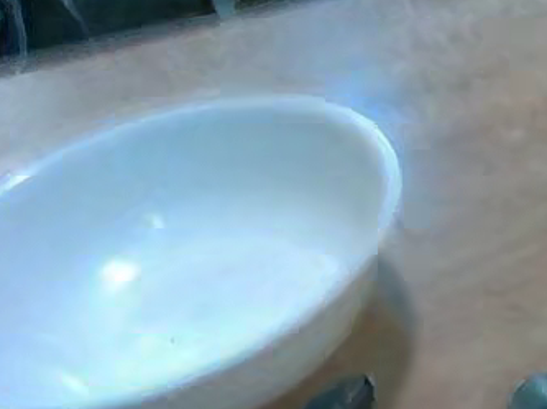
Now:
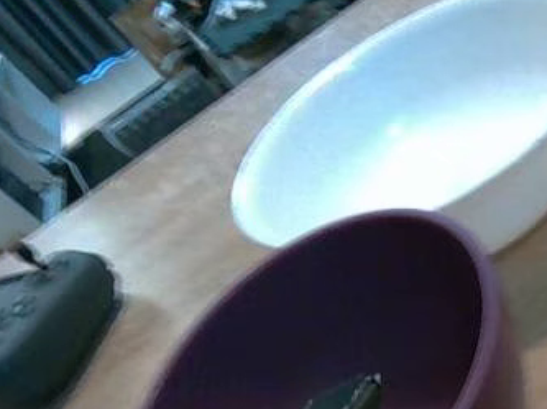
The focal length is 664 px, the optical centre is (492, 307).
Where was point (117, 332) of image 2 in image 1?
out of view
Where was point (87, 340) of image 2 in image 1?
out of view
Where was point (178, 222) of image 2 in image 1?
out of view
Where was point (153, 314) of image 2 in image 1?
out of view
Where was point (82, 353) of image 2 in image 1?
out of view
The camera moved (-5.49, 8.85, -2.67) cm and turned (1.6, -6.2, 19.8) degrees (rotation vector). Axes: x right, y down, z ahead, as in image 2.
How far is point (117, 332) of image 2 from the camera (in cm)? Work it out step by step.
Match in image 1: out of view, so can't triangulate
Estimated depth ≈ 35.0 cm
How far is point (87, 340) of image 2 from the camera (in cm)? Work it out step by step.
Match in image 1: out of view, so can't triangulate
Estimated depth ≈ 34.7 cm
